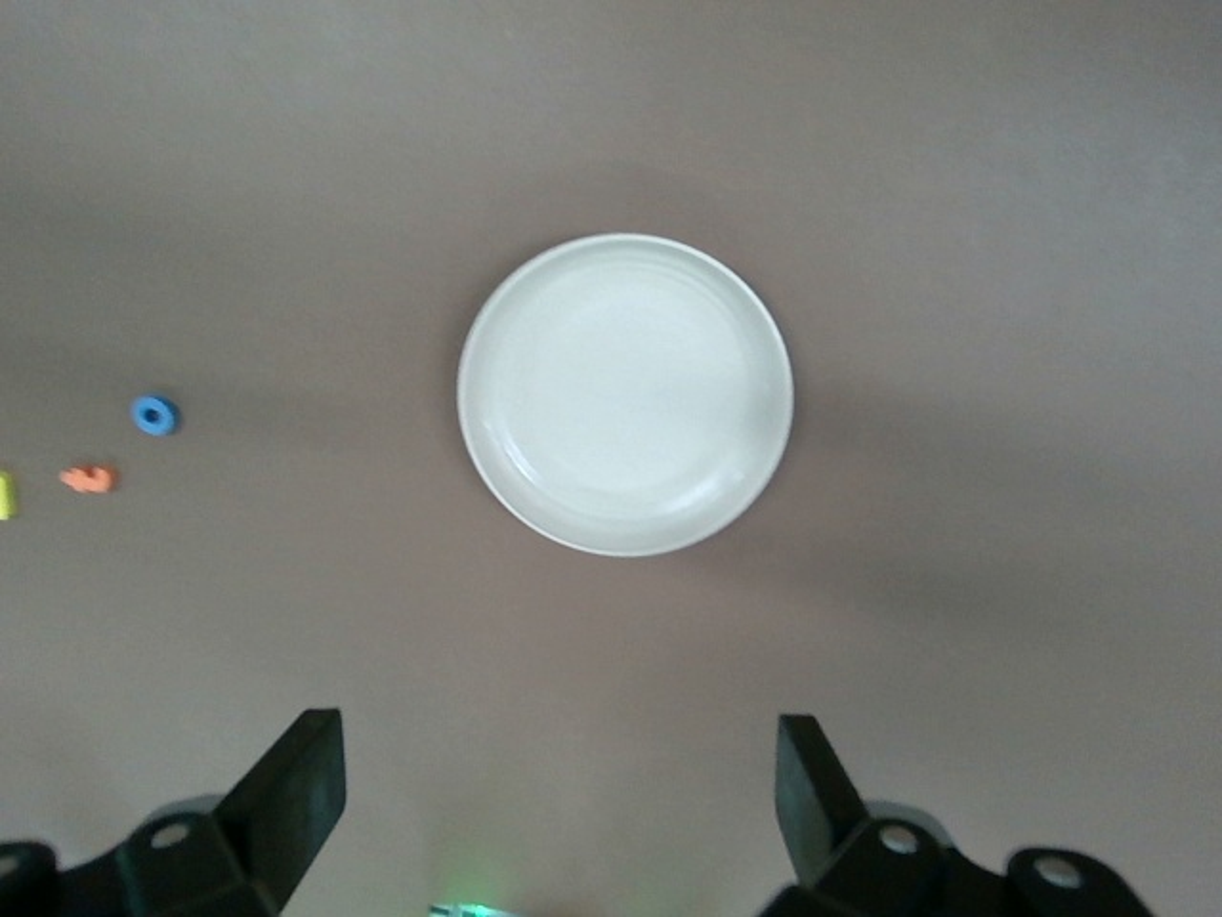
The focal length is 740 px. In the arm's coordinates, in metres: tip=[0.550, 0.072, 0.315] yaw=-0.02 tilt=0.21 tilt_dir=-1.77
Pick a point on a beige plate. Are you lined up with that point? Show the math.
Beige plate: pixel (625, 394)
Spot straight below the gripper: (611, 398)
Offset right in the picture ≈ 0.009 m
Offset up in the picture ≈ 0.002 m
Picture right, in the arm's axes = (cos(yaw), sin(yaw)) = (cos(-0.02), sin(-0.02)) = (1.000, -0.020)
Picture up, in the arm's axes = (-sin(yaw), cos(yaw)) = (0.020, 1.000)
Move = offset right * picture right + offset up * picture up = 0.009 * (1.000, -0.020) + 0.002 * (0.020, 1.000) = (0.009, 0.002) m
Goal = tip + move = (0.550, 0.072) + (0.009, 0.002) = (0.559, 0.074) m
Length of the move = sqrt(0.009^2 + 0.002^2) = 0.009 m
Lined up (within 0.02 m)? 0.009 < 0.02, so yes
